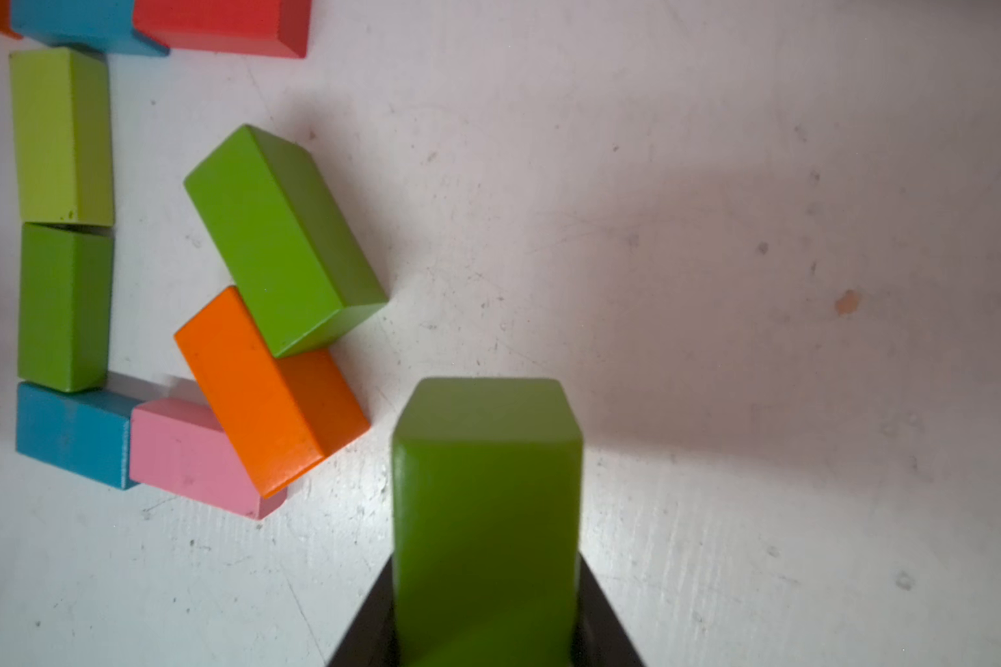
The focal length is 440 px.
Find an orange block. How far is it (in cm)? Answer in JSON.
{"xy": [286, 409], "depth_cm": 13.7}
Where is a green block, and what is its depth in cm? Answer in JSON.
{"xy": [273, 220], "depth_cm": 13.0}
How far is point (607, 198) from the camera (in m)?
0.136
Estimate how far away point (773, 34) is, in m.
0.122
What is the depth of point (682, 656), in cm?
14.4
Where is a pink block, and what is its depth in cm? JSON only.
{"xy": [186, 461], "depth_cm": 16.5}
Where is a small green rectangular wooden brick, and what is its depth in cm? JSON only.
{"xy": [60, 90], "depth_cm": 16.4}
